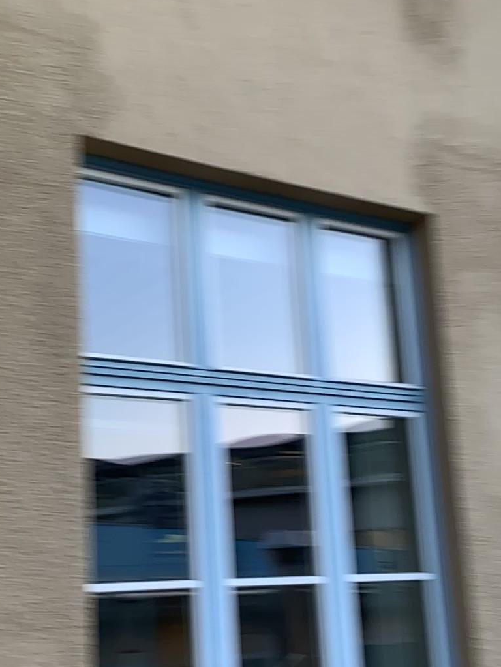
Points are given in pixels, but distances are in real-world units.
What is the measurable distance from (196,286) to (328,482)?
3.22 ft

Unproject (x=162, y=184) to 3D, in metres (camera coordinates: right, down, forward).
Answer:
(-0.35, -0.58, 4.12)

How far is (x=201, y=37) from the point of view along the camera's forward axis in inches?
171

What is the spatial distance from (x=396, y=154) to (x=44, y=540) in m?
2.47

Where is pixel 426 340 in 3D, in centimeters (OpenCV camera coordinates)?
(80, 3, 478)

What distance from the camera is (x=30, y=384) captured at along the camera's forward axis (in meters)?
3.51

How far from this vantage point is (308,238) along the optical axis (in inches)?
181

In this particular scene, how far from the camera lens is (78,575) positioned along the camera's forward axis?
3.44m

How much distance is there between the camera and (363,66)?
4.83 metres

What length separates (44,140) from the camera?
12.5 ft

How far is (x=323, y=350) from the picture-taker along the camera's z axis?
4495 millimetres

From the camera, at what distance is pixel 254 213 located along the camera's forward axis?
4439mm

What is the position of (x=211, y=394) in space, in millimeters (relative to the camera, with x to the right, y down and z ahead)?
(-156, 241, 4099)

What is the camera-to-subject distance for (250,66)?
445 cm
